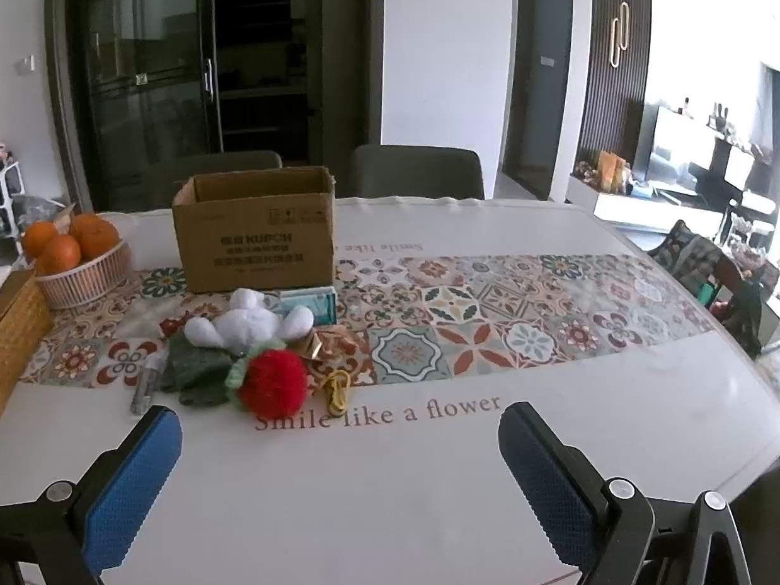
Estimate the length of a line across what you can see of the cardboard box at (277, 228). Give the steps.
Real span ≈ 22.8 cm
Edges: (176, 234), (333, 225)
Apparent span = √((333 - 176)² + (234 - 225)²) = 157 px
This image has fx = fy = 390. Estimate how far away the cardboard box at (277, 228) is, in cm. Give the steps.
Depth = focal length · real span / apparent span = 390 · 22.8 / 157 = 56.6 cm
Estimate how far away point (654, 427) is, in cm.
35.2
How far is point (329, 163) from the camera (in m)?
1.895
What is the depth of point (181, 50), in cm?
139.6
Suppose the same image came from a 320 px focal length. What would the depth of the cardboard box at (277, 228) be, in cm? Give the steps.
Depth = focal length · real span / apparent span = 320 · 22.8 / 157 = 46.5 cm
